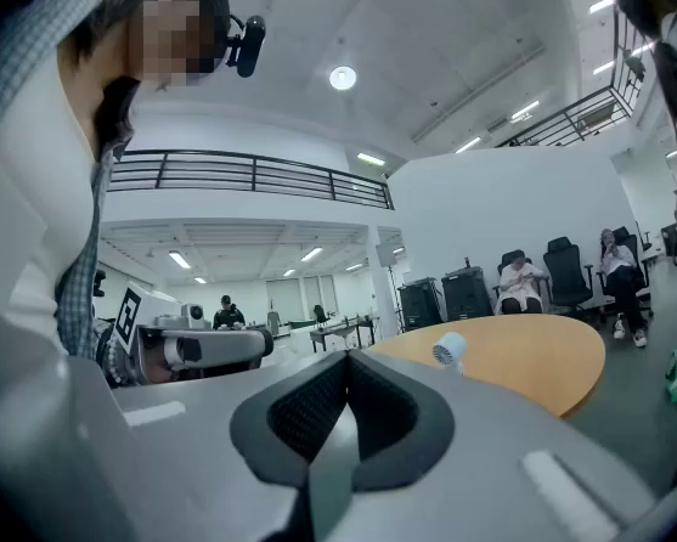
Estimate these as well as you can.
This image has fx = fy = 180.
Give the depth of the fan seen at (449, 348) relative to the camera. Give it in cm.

Roughly 30.0 centimeters.

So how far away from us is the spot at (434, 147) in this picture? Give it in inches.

Depth: 196.6 inches.

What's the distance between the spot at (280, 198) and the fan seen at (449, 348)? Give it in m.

Estimated: 2.801 meters.

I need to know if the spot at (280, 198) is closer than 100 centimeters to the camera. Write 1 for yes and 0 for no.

0

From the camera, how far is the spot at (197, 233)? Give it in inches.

Roughly 104.4 inches from the viewpoint.

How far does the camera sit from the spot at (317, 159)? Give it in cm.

Somewhere near 333.5 centimeters.

